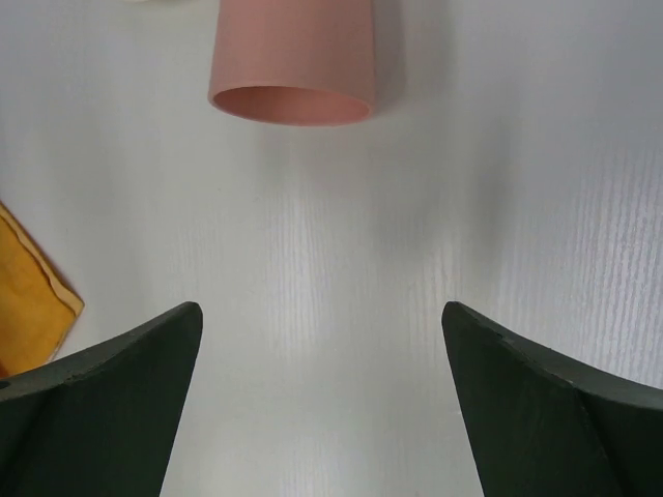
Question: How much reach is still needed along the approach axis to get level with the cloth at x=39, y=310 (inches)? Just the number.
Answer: 5.6

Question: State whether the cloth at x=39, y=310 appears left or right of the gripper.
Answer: left

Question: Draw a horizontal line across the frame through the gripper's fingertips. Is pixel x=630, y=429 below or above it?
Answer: below

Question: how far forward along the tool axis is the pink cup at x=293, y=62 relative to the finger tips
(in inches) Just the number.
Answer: 3.7

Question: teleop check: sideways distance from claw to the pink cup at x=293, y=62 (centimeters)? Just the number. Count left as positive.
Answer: 1.2

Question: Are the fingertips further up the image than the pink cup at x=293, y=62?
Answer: no

